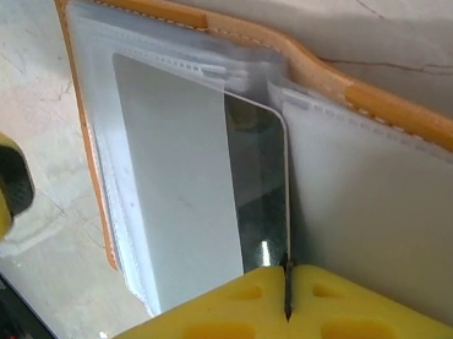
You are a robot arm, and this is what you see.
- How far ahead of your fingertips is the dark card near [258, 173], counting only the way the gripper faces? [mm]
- 7 millimeters
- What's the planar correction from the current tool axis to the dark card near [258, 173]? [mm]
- 6 millimeters to the left / 23 millimeters up
